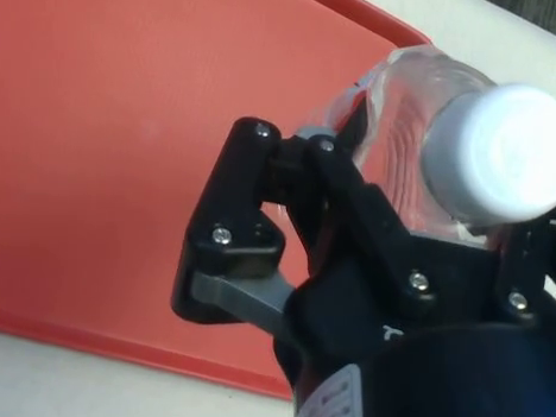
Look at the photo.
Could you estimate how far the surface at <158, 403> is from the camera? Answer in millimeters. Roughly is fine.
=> 426 mm
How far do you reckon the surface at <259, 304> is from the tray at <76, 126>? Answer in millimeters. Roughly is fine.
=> 286 mm
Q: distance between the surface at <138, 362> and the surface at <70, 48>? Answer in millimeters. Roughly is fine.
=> 178 mm
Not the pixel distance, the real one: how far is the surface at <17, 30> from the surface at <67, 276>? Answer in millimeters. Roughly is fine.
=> 134 mm
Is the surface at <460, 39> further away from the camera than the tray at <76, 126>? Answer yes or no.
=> yes
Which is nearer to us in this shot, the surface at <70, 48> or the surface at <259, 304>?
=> the surface at <259, 304>
